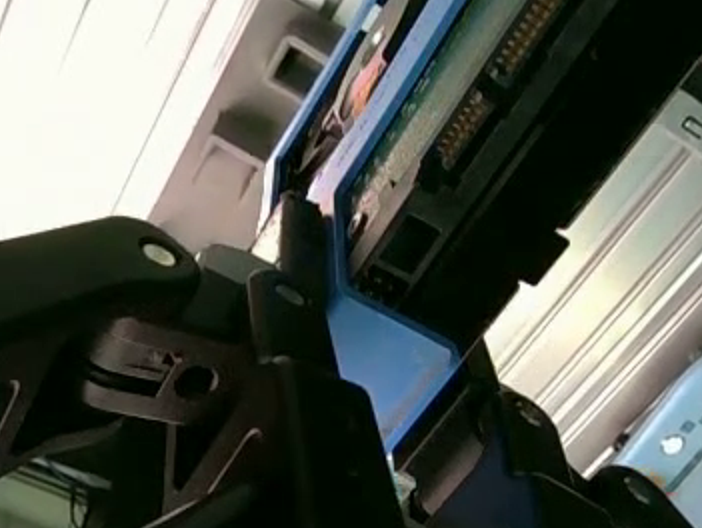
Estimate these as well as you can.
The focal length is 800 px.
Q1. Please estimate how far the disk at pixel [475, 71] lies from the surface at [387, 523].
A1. Straight line: 77 millimeters.

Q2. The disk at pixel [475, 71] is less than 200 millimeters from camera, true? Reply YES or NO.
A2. YES

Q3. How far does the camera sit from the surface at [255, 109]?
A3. 486 millimeters from the camera.

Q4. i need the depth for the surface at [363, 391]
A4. I'd say 101 millimeters.

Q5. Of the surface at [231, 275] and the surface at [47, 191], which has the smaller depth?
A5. The surface at [231, 275], by the look of it.

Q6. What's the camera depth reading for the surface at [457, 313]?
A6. Maybe 141 millimeters.

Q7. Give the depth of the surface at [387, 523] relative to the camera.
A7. 82 millimeters or so.

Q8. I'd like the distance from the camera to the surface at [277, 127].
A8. About 492 millimeters from the camera.

